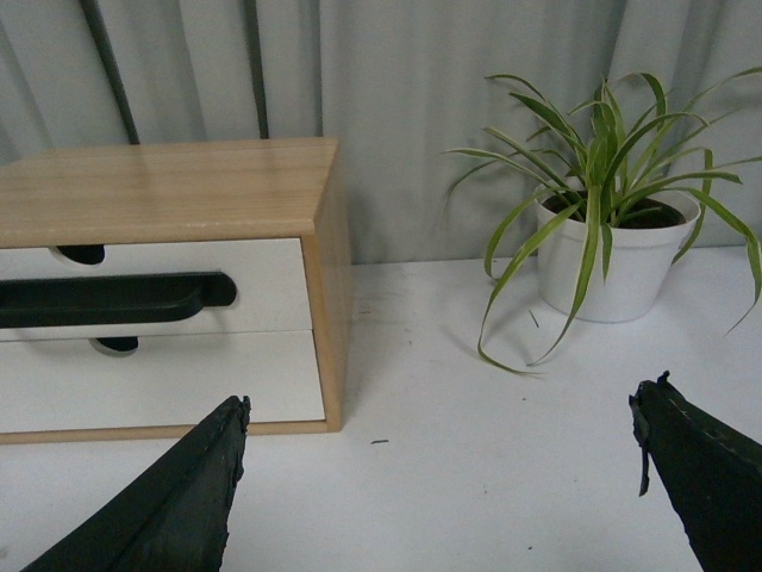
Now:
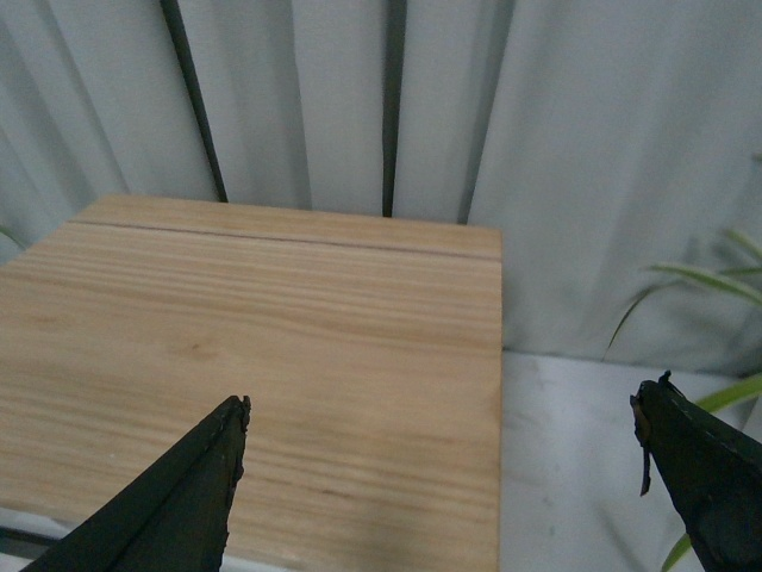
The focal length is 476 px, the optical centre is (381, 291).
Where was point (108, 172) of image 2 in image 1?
[38, 140]
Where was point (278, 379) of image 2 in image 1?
[188, 188]
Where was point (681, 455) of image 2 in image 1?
on the gripper
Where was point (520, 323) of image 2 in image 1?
[380, 231]
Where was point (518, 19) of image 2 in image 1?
out of view
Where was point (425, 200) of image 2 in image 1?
[289, 133]
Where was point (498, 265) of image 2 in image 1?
[335, 147]
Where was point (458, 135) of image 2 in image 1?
[303, 79]
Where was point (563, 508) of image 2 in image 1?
[418, 332]
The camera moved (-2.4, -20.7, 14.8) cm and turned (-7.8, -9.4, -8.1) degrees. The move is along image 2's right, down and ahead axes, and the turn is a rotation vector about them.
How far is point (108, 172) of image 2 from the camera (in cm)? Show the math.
Match in image 1: (38, 140)
Lens distortion: small
With the camera's turn undone = (38, 140) rotated by (7.8, 9.4, 8.1) degrees = (156, 43)
Shift in y = 43 - 172 = -129 px
Pixels from centre = 43 - 291 = -248 px
Depth = (focal length * move down - pixels from centre * move ahead) / shift = (476 * (-20.7) - (-248) * 14.8) / (-129) = (-9853.2 - (-3670.4)) / (-129) = -6182.8 / (-129) = 47.9 cm
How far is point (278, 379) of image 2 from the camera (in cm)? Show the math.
Match in image 1: (188, 188)
Lens distortion: small
With the camera's turn undone = (188, 188) rotated by (7.8, 9.4, 8.1) degrees = (288, 104)
Shift in y = 104 - 379 = -275 px
Pixels from centre = 104 - 291 = -187 px
Depth = (focal length * move down - pixels from centre * move ahead) / shift = (476 * (-20.7) - (-187) * 14.8) / (-275) = (-9853.2 - (-2767.6)) / (-275) = -7085.6 / (-275) = 25.8 cm
